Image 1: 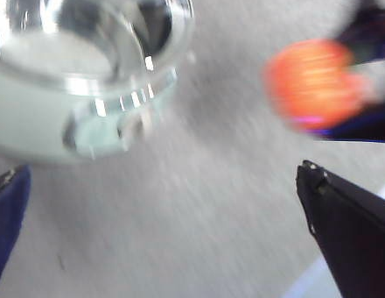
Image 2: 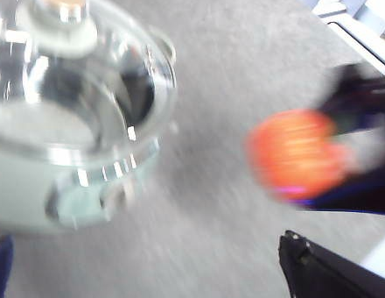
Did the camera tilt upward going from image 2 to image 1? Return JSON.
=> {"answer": "no"}
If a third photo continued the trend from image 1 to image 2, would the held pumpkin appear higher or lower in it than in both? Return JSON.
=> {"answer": "lower"}
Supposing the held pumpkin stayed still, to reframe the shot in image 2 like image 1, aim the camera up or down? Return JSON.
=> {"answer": "down"}
